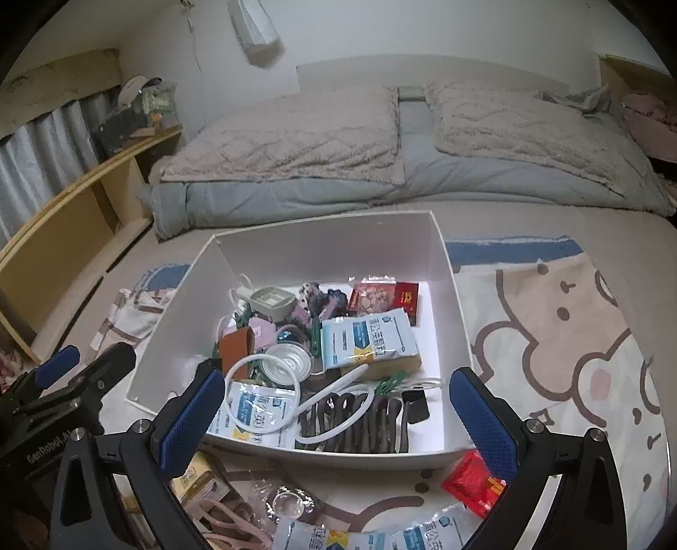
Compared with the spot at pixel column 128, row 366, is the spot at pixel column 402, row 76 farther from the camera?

yes

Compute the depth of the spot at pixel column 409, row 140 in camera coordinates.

66 centimeters

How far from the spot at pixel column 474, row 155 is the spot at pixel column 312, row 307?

58 centimeters

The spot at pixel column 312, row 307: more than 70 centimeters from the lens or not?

no

